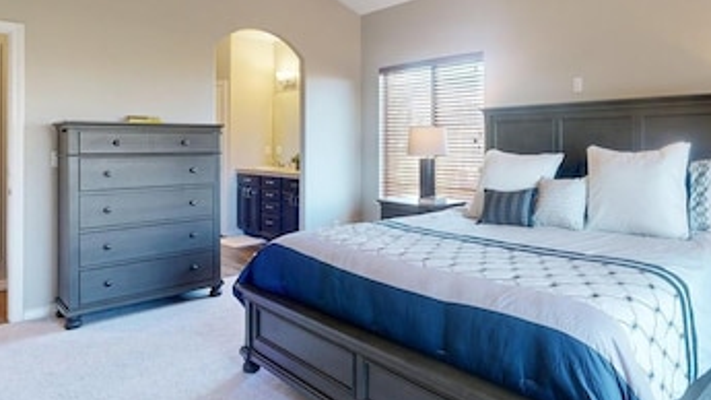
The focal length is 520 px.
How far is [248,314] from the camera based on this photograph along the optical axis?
2.93 m

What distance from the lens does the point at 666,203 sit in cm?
248

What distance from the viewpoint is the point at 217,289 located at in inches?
177

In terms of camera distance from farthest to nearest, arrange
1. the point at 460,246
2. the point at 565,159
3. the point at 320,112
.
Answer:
the point at 320,112
the point at 565,159
the point at 460,246

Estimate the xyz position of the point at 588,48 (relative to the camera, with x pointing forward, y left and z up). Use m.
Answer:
(3.45, -1.70, 1.09)

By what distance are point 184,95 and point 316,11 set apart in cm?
154

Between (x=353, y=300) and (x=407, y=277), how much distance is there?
0.96 ft

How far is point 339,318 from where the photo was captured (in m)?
2.35

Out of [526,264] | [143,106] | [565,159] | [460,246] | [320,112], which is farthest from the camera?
[320,112]

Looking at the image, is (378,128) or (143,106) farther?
(378,128)

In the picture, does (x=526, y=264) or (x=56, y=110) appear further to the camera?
(x=56, y=110)

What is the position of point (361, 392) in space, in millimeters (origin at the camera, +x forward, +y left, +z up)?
(2197, -49, -758)

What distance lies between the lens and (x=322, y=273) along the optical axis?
2440 mm

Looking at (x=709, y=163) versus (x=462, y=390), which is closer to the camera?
(x=462, y=390)

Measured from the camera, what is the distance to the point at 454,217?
333 cm

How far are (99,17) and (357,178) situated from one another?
2.69 meters

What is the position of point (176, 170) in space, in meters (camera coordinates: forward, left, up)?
(4.15, 1.30, 0.25)

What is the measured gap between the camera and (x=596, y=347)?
1.46 m

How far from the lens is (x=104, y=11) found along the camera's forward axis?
411 centimetres

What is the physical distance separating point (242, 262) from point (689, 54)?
4366 millimetres

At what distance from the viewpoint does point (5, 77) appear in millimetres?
4910

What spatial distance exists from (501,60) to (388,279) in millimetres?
2642

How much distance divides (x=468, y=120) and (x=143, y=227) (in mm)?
2693
